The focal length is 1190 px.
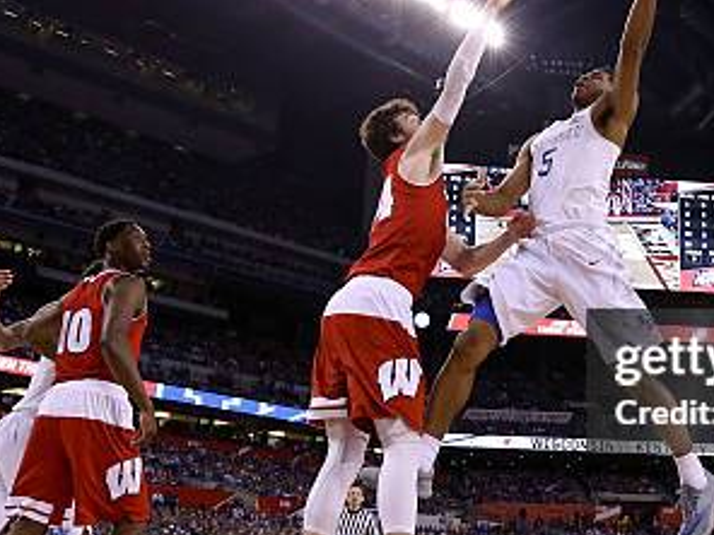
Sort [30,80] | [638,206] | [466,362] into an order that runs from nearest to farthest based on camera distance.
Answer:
[466,362], [638,206], [30,80]

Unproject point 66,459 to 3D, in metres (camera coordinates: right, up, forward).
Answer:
(-1.28, -0.85, 5.44)

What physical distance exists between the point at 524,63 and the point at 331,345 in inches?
883

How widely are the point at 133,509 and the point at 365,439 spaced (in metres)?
1.30

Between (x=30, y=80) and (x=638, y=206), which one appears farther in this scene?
(x=30, y=80)

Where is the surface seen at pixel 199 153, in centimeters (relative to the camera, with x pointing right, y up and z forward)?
(-461, 337, 3519)

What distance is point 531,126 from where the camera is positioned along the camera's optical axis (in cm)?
2932

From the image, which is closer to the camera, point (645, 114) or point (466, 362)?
point (466, 362)

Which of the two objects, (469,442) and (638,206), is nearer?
(638,206)

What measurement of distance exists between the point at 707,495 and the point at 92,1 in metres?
26.5

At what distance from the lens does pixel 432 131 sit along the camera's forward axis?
4.54m

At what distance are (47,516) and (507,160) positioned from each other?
25.7 meters

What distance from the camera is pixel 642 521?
1191 inches

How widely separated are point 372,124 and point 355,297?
84 centimetres

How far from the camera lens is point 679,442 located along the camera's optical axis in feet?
15.8

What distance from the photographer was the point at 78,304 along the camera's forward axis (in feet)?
18.3

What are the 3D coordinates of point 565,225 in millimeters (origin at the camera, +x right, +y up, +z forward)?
(853, 172, 4799)

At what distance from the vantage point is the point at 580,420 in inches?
1282

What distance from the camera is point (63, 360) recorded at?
550 cm

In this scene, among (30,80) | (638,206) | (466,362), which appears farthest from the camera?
(30,80)

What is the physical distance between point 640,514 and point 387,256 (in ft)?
90.7

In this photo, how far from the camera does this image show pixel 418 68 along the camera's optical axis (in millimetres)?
29304

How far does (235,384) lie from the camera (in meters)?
31.7
